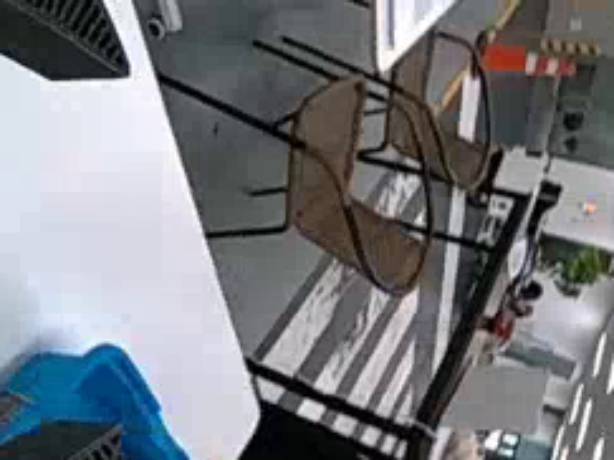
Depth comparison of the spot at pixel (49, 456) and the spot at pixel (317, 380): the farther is the spot at pixel (317, 380).
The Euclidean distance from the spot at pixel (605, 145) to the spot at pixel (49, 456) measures 11.1 metres.
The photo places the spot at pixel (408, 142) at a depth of 2.1 metres.
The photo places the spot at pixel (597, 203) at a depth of 9.4 metres.
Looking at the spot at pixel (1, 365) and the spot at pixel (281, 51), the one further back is the spot at pixel (281, 51).
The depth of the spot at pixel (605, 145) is 9.6 metres.
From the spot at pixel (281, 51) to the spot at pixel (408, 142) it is 0.6 metres.
